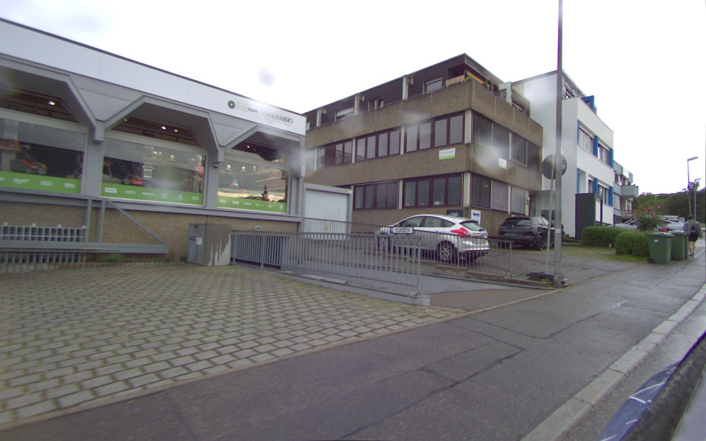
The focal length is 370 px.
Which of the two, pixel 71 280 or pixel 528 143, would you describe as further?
pixel 528 143

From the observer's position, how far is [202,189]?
44.6ft

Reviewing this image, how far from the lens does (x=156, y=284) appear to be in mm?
7729

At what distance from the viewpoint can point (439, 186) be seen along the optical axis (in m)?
24.6

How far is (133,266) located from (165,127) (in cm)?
763

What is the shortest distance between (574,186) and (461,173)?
10.5 metres

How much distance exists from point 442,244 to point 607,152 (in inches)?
1108

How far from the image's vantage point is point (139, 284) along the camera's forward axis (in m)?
7.78

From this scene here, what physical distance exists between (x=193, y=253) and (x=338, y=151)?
18.3 metres

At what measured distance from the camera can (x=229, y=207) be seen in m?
13.9

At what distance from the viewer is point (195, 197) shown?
13.1m

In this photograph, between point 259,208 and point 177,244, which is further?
point 259,208

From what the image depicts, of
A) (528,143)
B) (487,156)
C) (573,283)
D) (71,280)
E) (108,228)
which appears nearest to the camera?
(71,280)

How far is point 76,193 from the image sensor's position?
10.3 meters

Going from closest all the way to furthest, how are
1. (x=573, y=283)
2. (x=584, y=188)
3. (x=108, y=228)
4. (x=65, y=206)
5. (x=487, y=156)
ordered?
(x=573, y=283) < (x=65, y=206) < (x=108, y=228) < (x=487, y=156) < (x=584, y=188)

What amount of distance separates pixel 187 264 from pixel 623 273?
12.6m

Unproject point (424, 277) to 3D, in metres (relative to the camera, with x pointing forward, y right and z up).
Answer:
(10.43, 2.19, -1.68)

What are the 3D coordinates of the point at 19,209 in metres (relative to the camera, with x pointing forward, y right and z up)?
(9.67, -8.71, 0.18)

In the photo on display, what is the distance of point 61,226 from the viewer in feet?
33.6

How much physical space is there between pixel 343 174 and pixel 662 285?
19.6 metres

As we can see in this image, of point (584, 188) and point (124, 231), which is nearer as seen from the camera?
point (124, 231)

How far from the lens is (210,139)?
1264cm

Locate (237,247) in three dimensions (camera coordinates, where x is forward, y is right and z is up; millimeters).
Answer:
(11605, -3528, -950)
